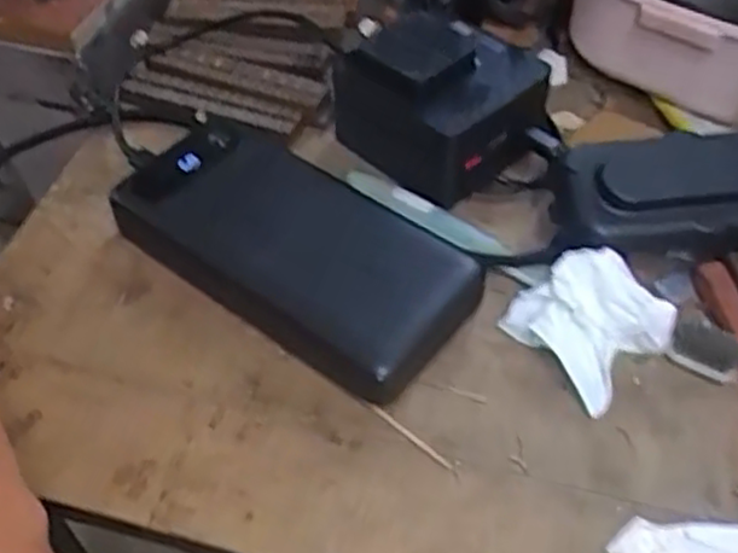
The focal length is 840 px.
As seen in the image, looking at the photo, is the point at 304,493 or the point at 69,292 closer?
the point at 304,493

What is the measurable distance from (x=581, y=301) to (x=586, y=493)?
0.07m

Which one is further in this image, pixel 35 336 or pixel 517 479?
pixel 35 336

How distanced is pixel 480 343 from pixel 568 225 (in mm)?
62

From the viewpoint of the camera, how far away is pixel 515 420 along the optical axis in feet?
1.03

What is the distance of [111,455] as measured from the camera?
12.23 inches

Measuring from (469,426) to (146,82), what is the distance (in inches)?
9.72

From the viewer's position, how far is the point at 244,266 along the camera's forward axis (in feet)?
1.09

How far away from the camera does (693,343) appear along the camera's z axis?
0.32 metres

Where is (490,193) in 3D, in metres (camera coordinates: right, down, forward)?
(0.057, -0.039, 0.391)

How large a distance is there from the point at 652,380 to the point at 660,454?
3.1cm

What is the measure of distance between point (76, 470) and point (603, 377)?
0.20 meters

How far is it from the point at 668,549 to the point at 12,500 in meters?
0.22

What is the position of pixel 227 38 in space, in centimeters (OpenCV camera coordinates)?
(-7.5, -12.6, 44.5)

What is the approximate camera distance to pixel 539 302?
1.095ft

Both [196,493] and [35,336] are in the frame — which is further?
[35,336]

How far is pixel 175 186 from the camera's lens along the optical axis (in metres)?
0.37

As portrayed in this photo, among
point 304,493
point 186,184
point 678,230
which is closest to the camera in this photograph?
point 304,493

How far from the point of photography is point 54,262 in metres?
0.37

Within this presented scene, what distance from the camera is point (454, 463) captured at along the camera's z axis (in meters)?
0.31

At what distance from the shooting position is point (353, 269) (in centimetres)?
33.4

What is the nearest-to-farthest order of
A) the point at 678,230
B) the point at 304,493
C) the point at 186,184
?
the point at 304,493 → the point at 678,230 → the point at 186,184

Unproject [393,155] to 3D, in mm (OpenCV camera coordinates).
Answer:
(11, -56, 385)
